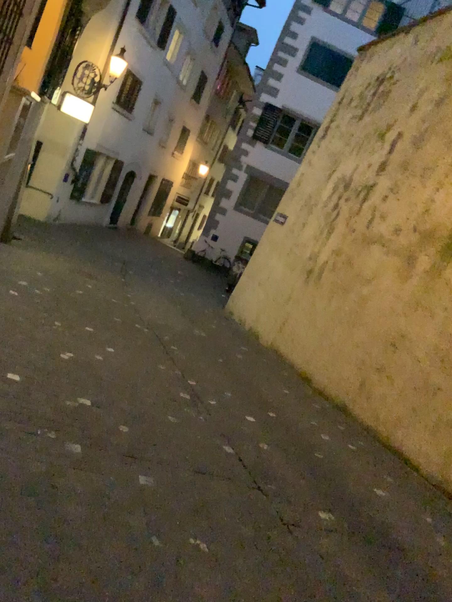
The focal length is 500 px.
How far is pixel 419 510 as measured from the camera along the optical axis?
4168 millimetres

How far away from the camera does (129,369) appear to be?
489 cm

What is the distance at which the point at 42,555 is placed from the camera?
189cm

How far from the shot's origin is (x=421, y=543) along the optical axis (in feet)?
11.5

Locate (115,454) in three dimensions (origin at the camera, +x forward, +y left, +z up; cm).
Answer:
(299, 66, -95)

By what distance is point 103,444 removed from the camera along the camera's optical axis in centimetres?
304

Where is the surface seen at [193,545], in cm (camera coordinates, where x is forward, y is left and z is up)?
(240, 15, -120)

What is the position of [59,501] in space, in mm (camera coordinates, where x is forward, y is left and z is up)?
(2262, 751, -931)

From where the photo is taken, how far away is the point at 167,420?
396 cm

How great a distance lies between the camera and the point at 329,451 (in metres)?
4.84

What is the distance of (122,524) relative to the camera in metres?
2.31

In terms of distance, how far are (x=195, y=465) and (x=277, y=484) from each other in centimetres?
67

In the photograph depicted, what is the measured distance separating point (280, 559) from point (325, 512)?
35.2 inches

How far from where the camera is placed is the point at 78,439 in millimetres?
2941
